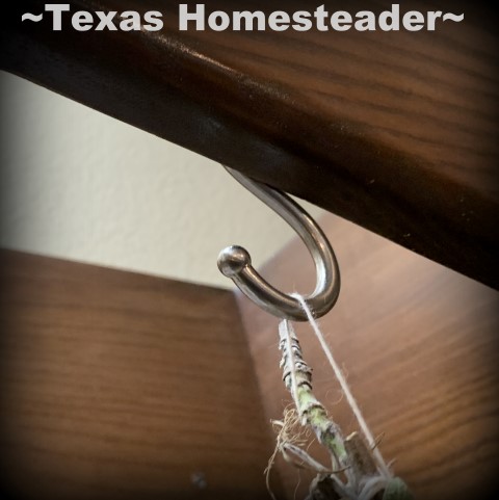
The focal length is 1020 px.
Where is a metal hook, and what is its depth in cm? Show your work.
Location: (313, 242)
Opposite edges: (224, 165), (317, 317)
Apparent size = √((317 − 224)² + (317 − 165)²) = 178 px
True size ≈ 4.7 cm
Distance = focal length × true size / apparent size = 1020 × 4.7 / 178 = 26.9 cm
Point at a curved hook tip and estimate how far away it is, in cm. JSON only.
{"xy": [233, 260], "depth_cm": 25.0}
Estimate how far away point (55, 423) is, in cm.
33.7
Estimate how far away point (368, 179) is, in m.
0.240
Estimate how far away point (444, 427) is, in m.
0.326
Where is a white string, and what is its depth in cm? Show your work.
Location: (345, 389)
Opposite edges: (297, 293), (389, 478)
Apparent size = √((389 − 297)² + (478 − 293)²) = 207 px
True size ≈ 4.8 cm
Distance = focal length × true size / apparent size = 1020 × 4.8 / 207 = 23.7 cm
